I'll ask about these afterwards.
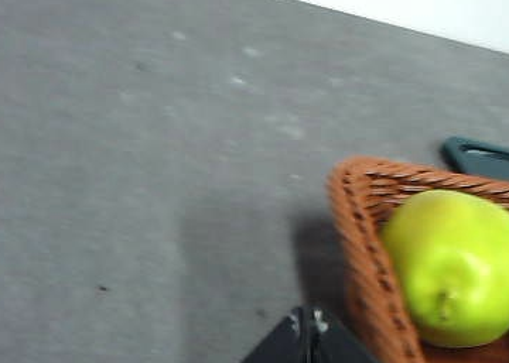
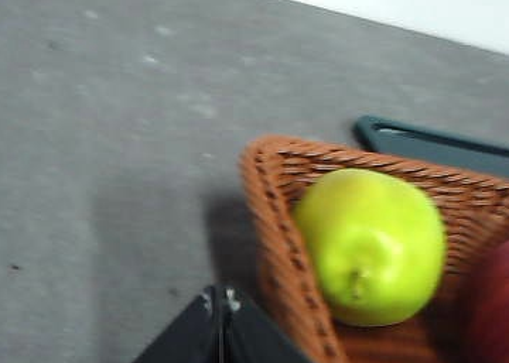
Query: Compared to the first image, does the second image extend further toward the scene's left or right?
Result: right
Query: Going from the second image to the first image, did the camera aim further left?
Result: yes
